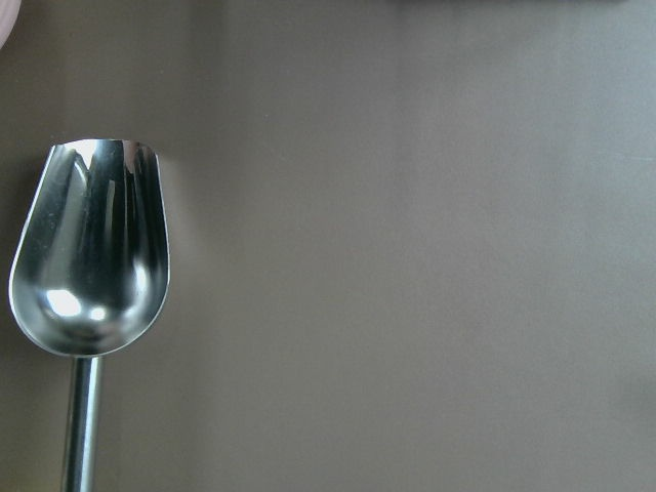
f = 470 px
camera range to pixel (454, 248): 35.6 centimetres.
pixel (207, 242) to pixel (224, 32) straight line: 15.1 centimetres.
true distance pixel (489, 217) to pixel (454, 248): 3.5 centimetres.
